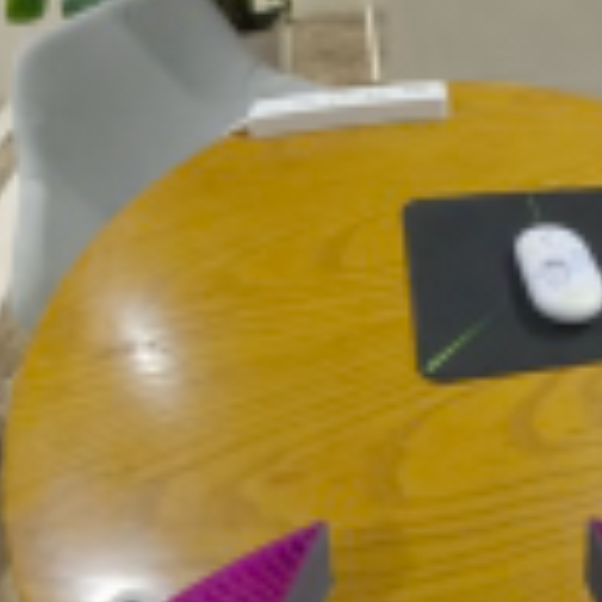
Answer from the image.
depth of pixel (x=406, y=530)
29.6 cm
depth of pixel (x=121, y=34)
104.1 cm
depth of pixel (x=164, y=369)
42.4 cm
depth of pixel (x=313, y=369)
39.2 cm
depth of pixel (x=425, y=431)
33.7 cm
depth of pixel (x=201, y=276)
48.7 cm
